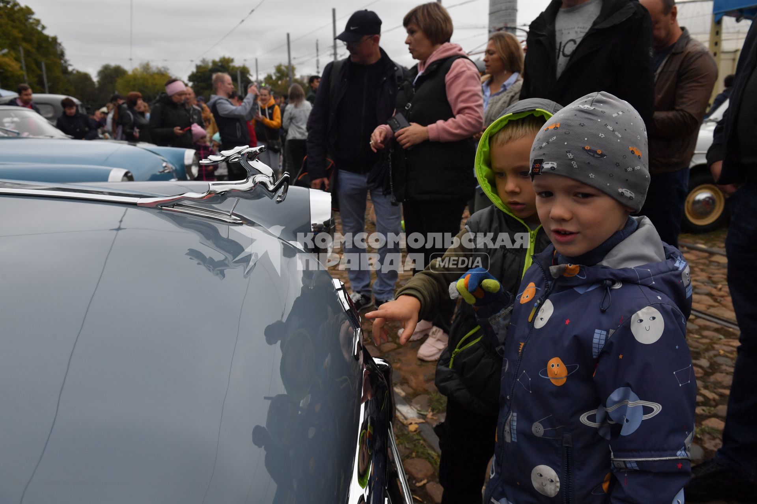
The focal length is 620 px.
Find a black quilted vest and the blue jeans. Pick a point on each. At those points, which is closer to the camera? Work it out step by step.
Black quilted vest: pixel (429, 156), depth ≈ 318.2 cm
Blue jeans: pixel (357, 224), depth ≈ 385.9 cm
Comparison: 318.2 < 385.9
Answer: black quilted vest
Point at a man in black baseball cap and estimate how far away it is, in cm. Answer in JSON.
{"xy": [353, 153], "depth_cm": 362.2}
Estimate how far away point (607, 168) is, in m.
1.589
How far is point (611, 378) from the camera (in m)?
1.546
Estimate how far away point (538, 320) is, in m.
1.684
